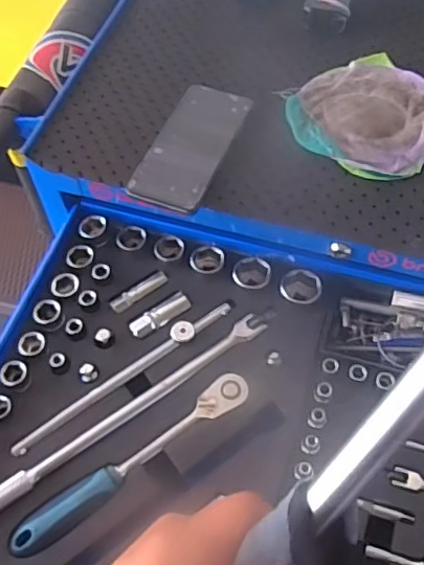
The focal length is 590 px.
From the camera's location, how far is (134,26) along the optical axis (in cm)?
71.4

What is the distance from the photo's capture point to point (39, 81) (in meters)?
0.711

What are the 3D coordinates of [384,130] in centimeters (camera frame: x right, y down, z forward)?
(17.2, -15.2, 59.0)

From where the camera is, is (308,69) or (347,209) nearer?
(347,209)

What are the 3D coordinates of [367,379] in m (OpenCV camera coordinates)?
(0.145, 0.090, 0.545)

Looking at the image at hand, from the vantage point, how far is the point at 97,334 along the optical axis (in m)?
0.573

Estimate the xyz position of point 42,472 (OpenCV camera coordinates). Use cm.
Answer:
(-14.8, 16.6, 50.9)

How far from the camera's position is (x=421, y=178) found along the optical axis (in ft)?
1.895

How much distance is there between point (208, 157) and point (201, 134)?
3.1 centimetres

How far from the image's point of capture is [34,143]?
0.609 meters

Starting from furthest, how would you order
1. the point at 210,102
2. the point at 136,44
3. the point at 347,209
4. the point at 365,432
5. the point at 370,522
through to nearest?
the point at 136,44 > the point at 210,102 > the point at 347,209 > the point at 370,522 > the point at 365,432

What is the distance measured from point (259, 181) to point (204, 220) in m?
0.085

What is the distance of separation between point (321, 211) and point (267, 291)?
0.102 m

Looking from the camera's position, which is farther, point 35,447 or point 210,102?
point 210,102

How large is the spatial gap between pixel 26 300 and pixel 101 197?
0.133 meters

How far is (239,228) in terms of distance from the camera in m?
0.632

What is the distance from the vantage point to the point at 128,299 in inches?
23.90

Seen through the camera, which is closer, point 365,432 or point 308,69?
point 365,432

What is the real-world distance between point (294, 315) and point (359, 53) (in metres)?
0.314

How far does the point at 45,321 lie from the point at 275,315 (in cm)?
22.9

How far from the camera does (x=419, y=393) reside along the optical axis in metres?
0.202

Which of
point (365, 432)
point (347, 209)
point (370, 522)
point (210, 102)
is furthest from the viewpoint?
point (210, 102)

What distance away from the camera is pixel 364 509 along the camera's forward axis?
0.495 m
